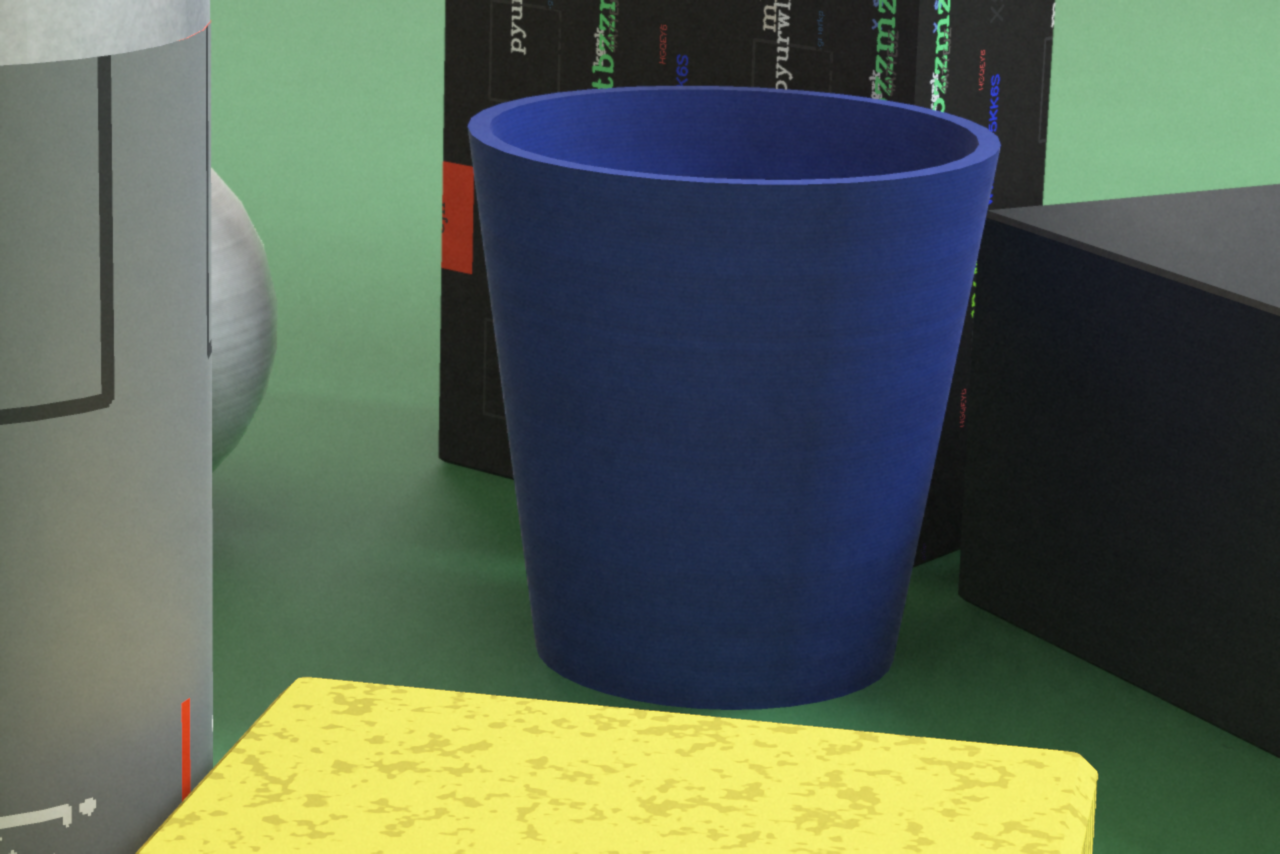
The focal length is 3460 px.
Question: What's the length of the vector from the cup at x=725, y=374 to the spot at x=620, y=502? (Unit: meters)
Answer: About 0.025m apart.

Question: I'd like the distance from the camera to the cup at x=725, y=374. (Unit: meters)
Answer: The cup at x=725, y=374 sits about 0.462m away.

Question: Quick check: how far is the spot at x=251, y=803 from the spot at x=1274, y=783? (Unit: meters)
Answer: 0.157m or so.

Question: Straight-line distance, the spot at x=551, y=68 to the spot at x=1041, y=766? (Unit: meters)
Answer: roughly 0.212m

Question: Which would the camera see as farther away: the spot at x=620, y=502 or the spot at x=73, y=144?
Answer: My answer is the spot at x=620, y=502.

